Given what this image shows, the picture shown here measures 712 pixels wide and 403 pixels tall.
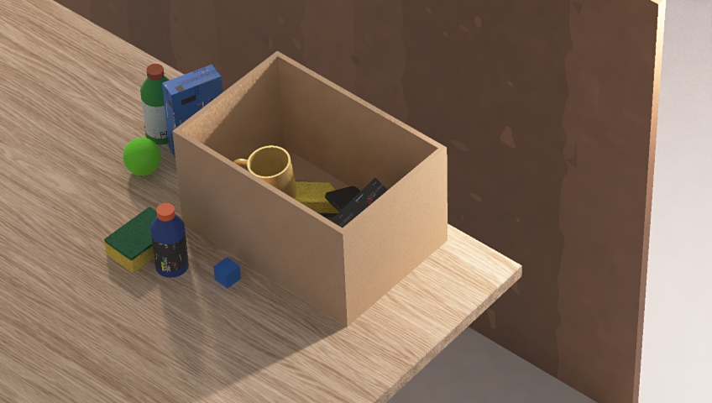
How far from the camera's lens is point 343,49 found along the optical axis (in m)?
5.12

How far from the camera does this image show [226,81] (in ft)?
17.93

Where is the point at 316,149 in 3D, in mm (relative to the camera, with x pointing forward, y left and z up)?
(4649, 70, 90)

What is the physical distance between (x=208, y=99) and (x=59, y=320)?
1.604 feet

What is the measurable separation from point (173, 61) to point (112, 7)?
178 millimetres

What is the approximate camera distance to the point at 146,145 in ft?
15.23

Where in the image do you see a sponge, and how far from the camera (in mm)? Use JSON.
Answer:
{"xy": [133, 242], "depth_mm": 4513}

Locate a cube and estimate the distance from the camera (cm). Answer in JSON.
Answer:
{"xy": [227, 272], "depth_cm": 446.3}

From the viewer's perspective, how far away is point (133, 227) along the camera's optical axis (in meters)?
4.54

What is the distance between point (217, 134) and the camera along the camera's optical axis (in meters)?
4.53

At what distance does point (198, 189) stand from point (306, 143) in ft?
0.85

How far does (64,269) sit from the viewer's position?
178.06 inches

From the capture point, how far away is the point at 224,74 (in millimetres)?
5454

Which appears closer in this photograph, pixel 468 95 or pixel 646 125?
pixel 646 125

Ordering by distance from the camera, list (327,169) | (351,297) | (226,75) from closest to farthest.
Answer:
(351,297), (327,169), (226,75)

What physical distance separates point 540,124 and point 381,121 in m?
0.48

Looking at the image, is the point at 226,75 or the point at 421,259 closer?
the point at 421,259

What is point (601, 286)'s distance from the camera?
5.00 metres

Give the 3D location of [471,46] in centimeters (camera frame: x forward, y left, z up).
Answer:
(484.5, -21.1, 28.3)
